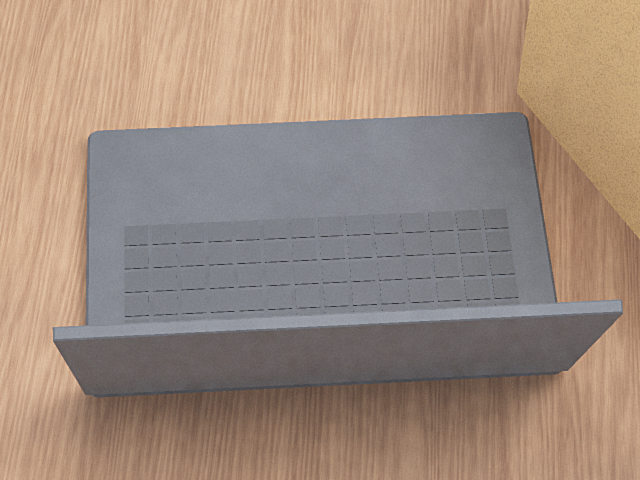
Prompt: what depth is the laptop at pixel (319, 254) at
Response: About 1.27 m

Prompt: What depth would a depth sensor at the camera report for the point at (446, 297)?
Response: About 1.25 m

Prompt: What depth does the camera see the point at (249, 309) at?
Response: About 1.24 m

Prompt: What distance is the point at (527, 128) from the camera at?
Response: About 1.33 m

Prompt: What's the range from the camera to the point at (621, 138)?
Response: About 1.26 m

Prompt: How far off is the laptop at pixel (319, 254) from the point at (609, 374)?
Response: About 0.21 m

